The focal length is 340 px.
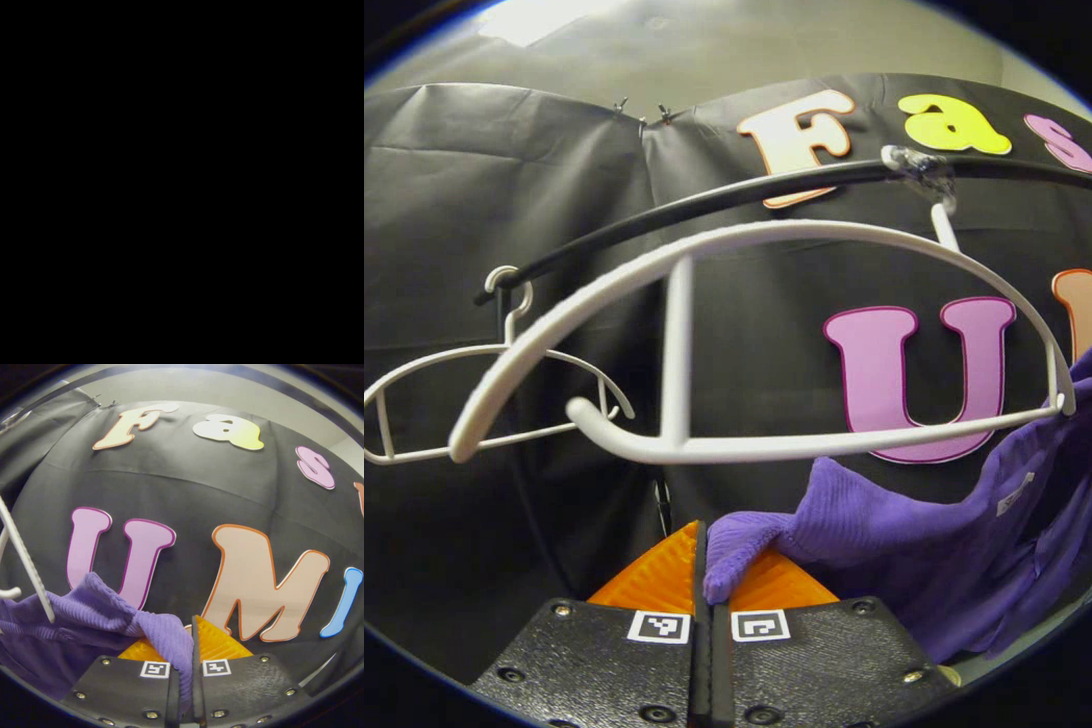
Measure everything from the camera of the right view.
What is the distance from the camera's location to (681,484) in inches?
22.52

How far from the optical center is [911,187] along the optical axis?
0.505 feet

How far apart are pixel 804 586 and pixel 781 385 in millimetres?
481

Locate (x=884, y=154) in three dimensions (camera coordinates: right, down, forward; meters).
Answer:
(0.094, -0.140, 0.144)

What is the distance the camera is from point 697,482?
0.563 m

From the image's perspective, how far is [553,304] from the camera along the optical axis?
17.72 inches

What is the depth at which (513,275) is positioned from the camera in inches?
10.13

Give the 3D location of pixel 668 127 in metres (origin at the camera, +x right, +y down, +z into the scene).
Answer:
(-0.152, -0.749, 0.694)

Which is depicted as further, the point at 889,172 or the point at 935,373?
the point at 935,373

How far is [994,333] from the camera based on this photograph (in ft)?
1.285

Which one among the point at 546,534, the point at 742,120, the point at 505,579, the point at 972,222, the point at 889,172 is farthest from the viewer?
the point at 742,120

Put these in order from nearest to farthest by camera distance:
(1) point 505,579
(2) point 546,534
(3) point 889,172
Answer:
(3) point 889,172, (2) point 546,534, (1) point 505,579

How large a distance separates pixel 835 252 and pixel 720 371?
1.034 feet

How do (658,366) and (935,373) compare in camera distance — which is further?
(658,366)

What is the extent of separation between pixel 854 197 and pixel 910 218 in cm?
10.7

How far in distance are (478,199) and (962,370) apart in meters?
0.807

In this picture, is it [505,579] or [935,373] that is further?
[935,373]

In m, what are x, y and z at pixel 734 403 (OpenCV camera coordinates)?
(0.013, 0.078, 0.572)

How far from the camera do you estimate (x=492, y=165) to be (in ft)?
1.166

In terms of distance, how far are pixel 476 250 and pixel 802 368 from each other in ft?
1.809

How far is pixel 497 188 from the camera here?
1.210 feet

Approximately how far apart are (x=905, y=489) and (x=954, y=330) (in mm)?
292

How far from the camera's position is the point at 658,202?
0.681 meters
